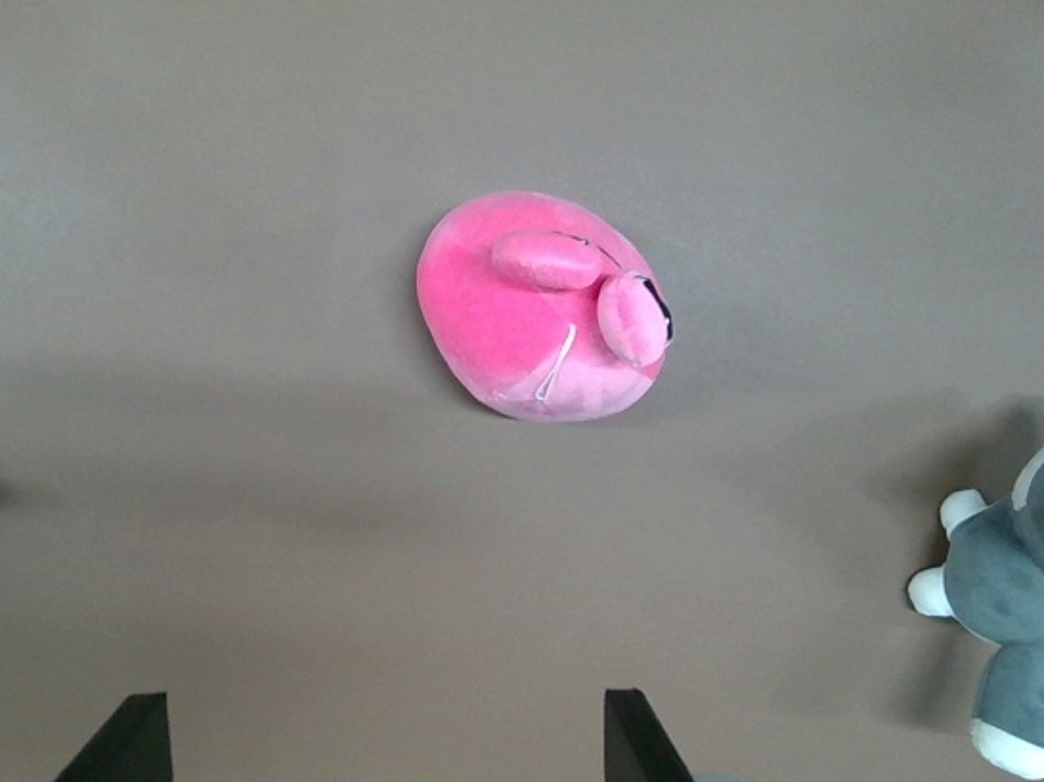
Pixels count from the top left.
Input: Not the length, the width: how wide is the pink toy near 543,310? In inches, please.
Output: roughly 6.2in
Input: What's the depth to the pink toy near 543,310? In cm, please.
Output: Depth: 45.6cm.
